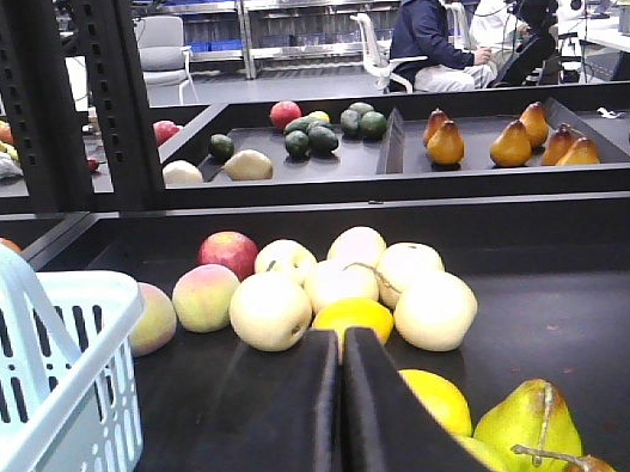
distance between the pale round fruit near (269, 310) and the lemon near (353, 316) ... 8.5 cm
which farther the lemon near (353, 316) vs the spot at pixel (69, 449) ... The lemon near (353, 316)
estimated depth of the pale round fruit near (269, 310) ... 59.8 cm
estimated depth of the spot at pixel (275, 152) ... 135.9 cm
